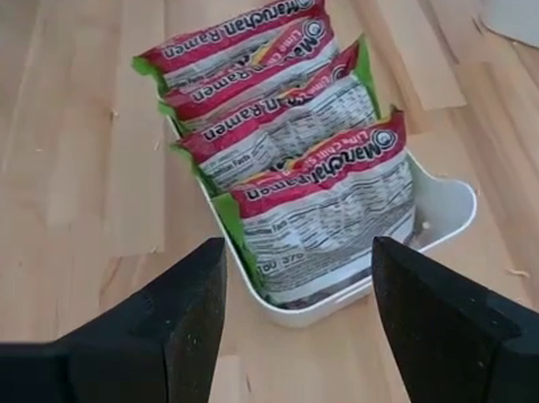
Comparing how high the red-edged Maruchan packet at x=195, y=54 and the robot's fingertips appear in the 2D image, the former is higher.
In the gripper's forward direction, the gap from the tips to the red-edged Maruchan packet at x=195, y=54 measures 184mm.
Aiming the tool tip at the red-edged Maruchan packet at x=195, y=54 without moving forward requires 54mm to the left and 35mm up.
